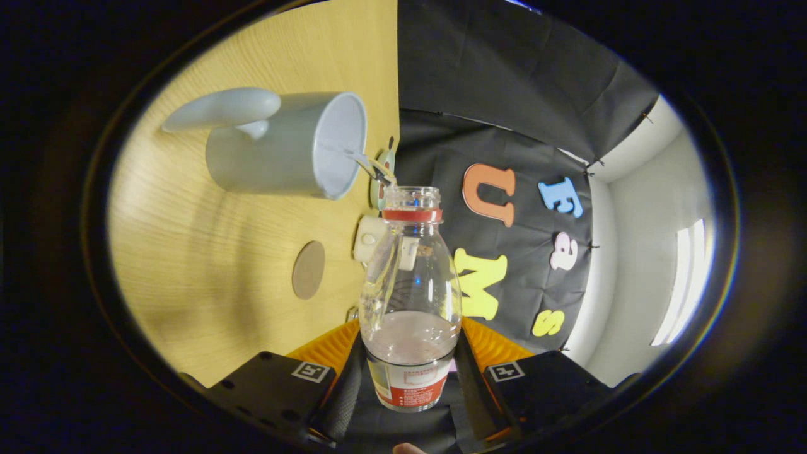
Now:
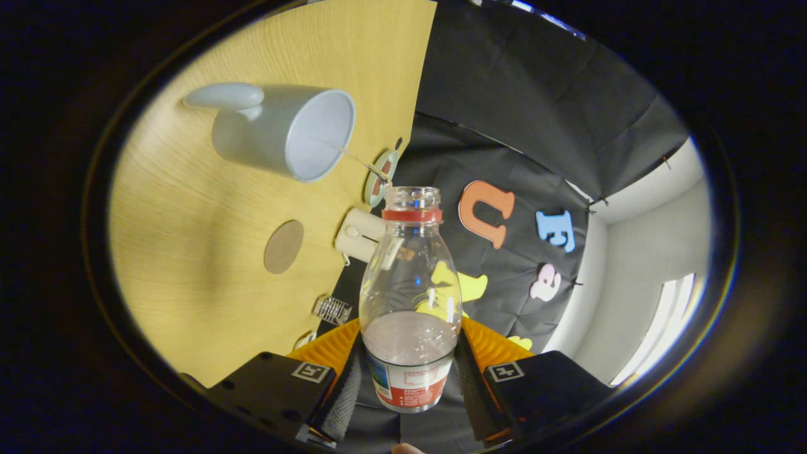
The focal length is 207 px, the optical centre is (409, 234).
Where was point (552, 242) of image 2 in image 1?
[560, 210]
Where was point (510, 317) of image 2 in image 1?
[536, 292]
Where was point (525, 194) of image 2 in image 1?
[523, 168]
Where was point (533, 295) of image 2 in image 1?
[554, 266]
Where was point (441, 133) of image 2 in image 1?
[428, 125]
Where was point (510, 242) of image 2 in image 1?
[520, 218]
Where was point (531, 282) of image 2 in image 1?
[549, 253]
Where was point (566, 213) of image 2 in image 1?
[566, 179]
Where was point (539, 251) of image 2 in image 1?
[550, 222]
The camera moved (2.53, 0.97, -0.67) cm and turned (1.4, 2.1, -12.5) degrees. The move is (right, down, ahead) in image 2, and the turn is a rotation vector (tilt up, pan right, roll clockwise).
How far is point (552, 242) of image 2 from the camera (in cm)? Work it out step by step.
In image 1: (560, 210)
Lens distortion: too large to triangulate
Depth by eye ~ 108.2 cm
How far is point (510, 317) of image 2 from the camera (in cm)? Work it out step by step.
In image 1: (536, 292)
Lens distortion: too large to triangulate
Depth by eye ~ 95.1 cm
